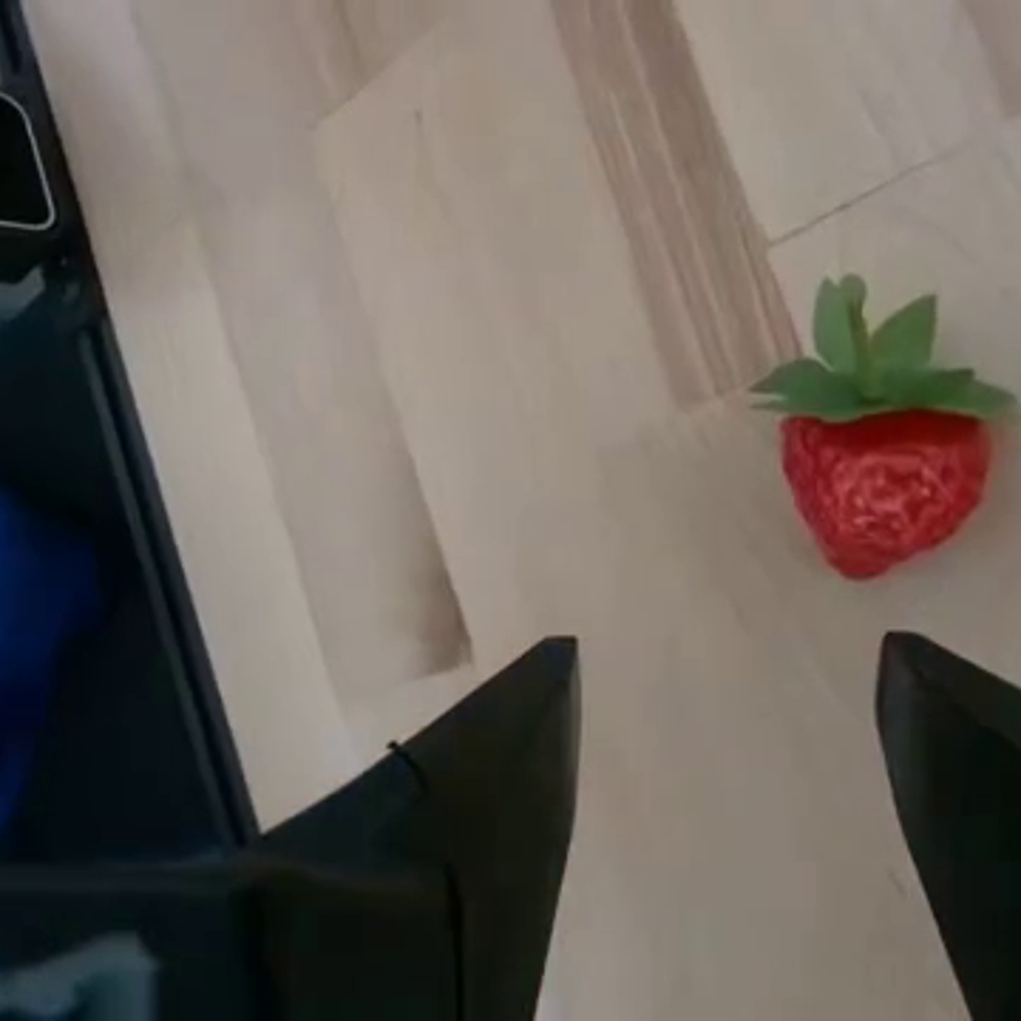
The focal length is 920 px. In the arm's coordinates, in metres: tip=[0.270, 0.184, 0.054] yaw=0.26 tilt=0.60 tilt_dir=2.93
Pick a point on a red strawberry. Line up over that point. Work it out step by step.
Red strawberry: at (889, 475)
Spot straight below the gripper: (876, 594)
Error right in the picture ≈ 0.010 m
Error up in the picture ≈ 0.022 m
Picture right, in the arm's axes = (cos(yaw), sin(yaw)) = (cos(0.26), sin(0.26)) = (0.966, 0.257)
Picture up, in the arm's axes = (-sin(yaw), cos(yaw)) = (-0.257, 0.966)
Move = error right × picture right + error up × picture up = 0.010 × (0.966, 0.257) + 0.022 × (-0.257, 0.966) = (0.004, 0.024) m
Target = tip + move = (0.270, 0.184) + (0.004, 0.024) = (0.274, 0.208) m
Distance to move = √(0.004² + 0.024²) = 0.024 m
Lined up to begin with (within 0.02 m)? 0.024 ≥ 0.02, so no
